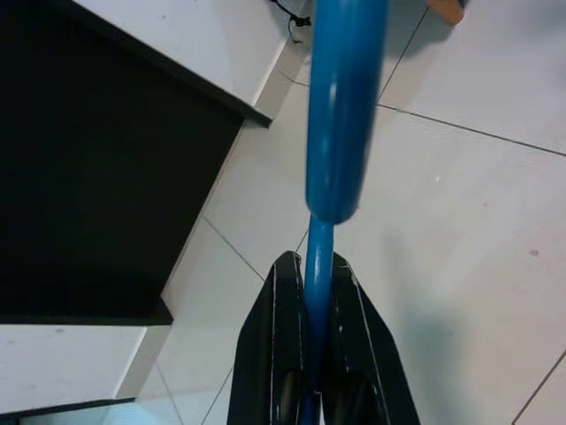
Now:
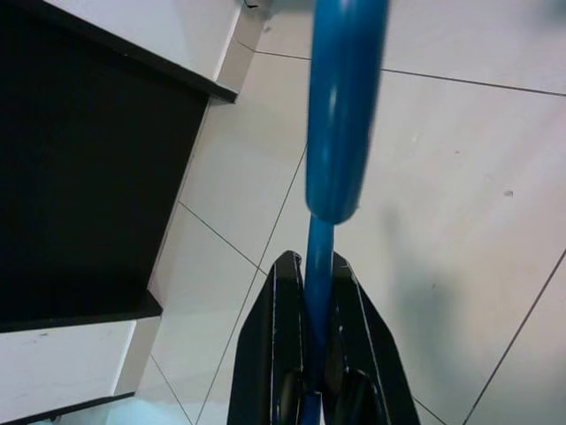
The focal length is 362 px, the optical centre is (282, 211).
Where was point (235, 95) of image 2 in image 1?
[270, 120]
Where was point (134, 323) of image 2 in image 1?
[145, 330]
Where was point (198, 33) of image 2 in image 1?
[243, 60]
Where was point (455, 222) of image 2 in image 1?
[476, 274]
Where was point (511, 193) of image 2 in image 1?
[536, 253]
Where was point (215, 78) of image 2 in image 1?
[253, 103]
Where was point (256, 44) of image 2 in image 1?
[296, 76]
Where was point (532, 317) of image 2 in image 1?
[549, 380]
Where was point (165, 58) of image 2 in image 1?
[210, 81]
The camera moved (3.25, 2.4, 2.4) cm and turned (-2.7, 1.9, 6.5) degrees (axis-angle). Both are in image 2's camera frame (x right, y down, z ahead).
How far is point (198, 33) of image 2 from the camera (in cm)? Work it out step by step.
Same point in image 1: (243, 60)
Lens distortion: small
Corrected for the turn = (243, 60) rotated by (2.7, -1.9, -6.5) degrees = (212, 45)
Shift in x = 212 - 198 = 14 px
Pixels from centre = 212 - 282 = -70 px
Depth = (focal length · move right - pixels from centre · move ahead) / shift = (362 · 3.25 - (-70) · 2.4) / 14 = (1176.5 - (-168)) / 14 = 1344.5 / 14 = 96.0 cm
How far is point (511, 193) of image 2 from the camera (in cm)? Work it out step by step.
Same point in image 1: (536, 253)
Lens distortion: small
Corrected for the turn = (536, 253) rotated by (2.7, -1.9, -6.5) degrees = (520, 208)
Shift in y = 208 - 193 = 15 px
Pixels from centre = 208 - 211 = -3 px
Depth = (focal length · move down - pixels from centre · move ahead) / shift = (362 · 2.4 - (-3) · 2.4) / 15 = (868.8 - (-7.2)) / 15 = 876 / 15 = 58.4 cm
